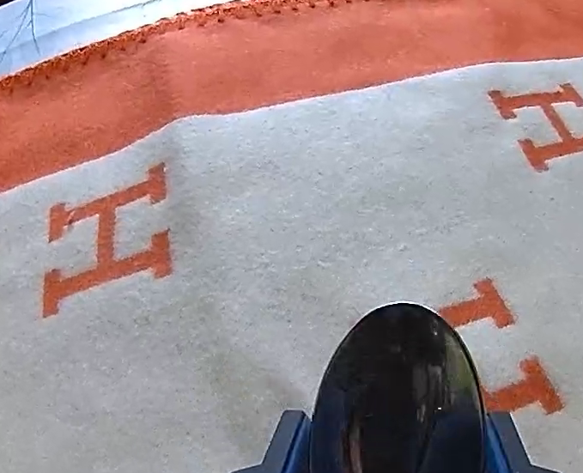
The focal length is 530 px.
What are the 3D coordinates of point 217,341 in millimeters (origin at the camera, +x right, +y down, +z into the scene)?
(-21, 28, 143)

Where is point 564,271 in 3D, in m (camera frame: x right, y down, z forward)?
(0.084, 0.010, 0.148)

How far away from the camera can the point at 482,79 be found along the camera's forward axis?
0.206m

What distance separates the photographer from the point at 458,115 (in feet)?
0.630

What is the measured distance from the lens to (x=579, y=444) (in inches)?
4.54

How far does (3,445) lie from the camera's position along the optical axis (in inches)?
5.03

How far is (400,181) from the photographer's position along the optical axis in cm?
17.3

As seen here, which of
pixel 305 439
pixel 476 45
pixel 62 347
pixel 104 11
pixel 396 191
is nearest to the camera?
pixel 305 439

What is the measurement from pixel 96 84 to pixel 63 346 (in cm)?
12.6

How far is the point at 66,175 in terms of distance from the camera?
18.7 centimetres

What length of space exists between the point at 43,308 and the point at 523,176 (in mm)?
167

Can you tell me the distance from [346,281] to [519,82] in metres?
0.125

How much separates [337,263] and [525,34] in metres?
0.165

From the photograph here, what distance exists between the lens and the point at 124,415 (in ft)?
0.432

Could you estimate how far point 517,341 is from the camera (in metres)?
0.135

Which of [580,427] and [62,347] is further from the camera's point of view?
[62,347]

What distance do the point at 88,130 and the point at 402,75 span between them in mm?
130

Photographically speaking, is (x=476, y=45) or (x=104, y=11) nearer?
(x=476, y=45)

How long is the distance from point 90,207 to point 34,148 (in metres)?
0.051

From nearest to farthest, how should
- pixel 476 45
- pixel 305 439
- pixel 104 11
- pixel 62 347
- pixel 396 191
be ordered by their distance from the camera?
pixel 305 439 → pixel 62 347 → pixel 396 191 → pixel 476 45 → pixel 104 11

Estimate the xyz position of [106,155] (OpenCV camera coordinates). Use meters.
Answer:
(-0.071, -0.031, 0.192)

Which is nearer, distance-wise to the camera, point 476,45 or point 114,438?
point 114,438

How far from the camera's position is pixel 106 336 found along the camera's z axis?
0.146 metres
